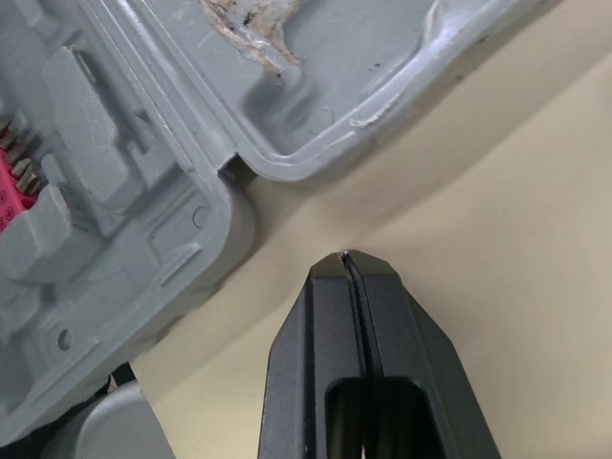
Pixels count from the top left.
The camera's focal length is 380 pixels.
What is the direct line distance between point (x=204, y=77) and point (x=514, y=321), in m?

0.103m.

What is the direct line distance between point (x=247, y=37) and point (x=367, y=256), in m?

0.071m.

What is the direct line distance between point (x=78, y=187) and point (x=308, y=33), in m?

0.093m.

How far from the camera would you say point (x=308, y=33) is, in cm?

11.1cm.

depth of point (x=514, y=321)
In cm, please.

8.8cm.

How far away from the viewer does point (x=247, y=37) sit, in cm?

10.6cm.

